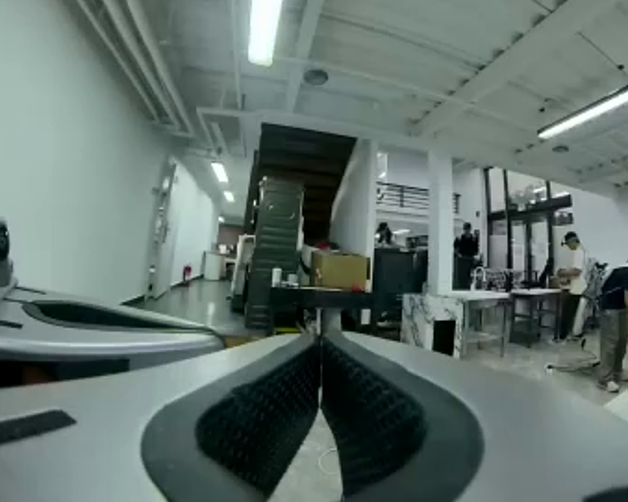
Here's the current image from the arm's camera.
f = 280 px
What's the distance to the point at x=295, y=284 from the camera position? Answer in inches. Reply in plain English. The camera sees the point at x=295, y=284 at a depth of 108.5 in.
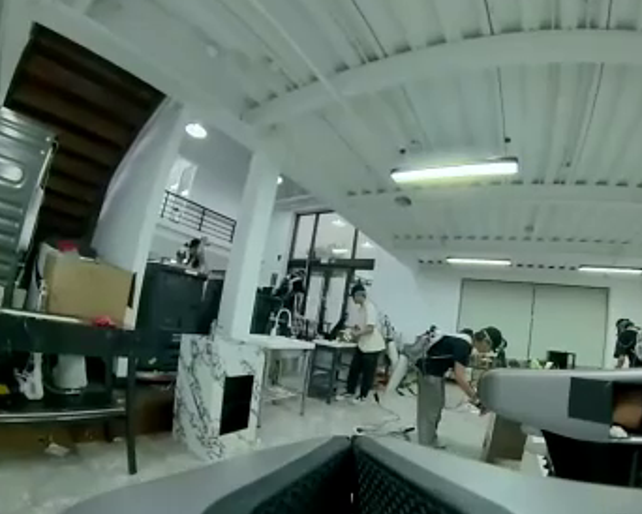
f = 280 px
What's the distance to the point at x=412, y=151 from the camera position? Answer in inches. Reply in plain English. The camera sees the point at x=412, y=151 at a depth of 112.4 in.
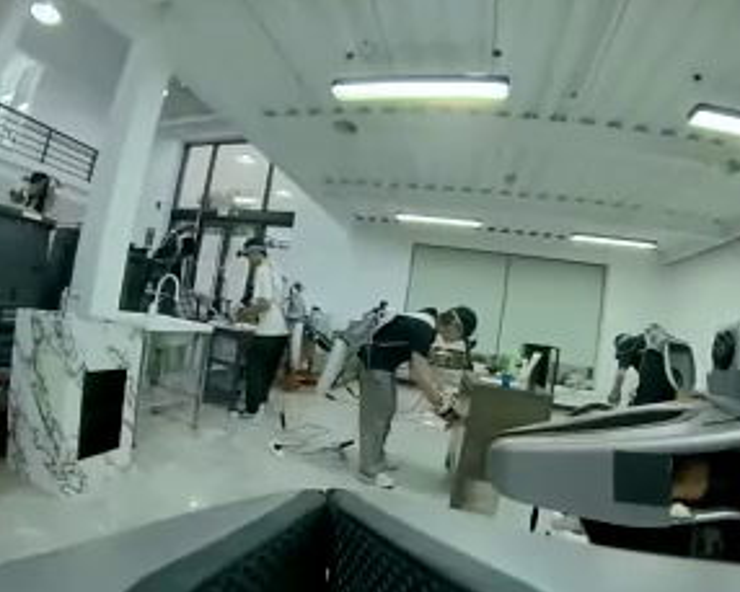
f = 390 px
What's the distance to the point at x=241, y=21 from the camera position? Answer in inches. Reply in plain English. The camera sees the point at x=241, y=21 at a depth of 90.4 in.
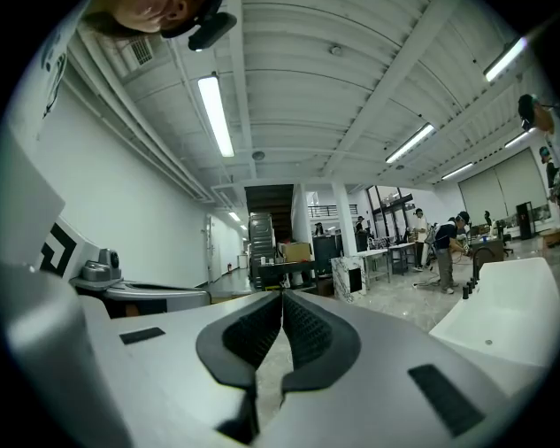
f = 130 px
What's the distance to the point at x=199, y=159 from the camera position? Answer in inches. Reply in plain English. The camera sees the point at x=199, y=159 at a depth of 88.4 in.
